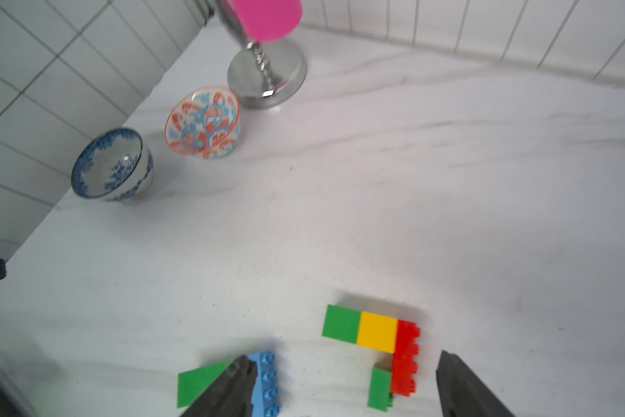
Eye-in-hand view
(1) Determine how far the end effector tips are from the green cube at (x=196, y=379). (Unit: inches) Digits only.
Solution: 10.3
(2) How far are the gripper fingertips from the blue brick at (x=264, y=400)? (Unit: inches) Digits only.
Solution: 8.6
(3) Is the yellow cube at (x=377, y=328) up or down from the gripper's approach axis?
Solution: down
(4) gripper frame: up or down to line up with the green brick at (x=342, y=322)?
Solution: down
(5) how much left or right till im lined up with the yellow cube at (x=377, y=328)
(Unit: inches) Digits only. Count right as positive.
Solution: 1.2
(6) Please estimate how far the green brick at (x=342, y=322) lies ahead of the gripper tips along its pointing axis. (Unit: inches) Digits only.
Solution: 5.4
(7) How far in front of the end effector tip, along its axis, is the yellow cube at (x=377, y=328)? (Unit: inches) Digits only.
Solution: 5.1
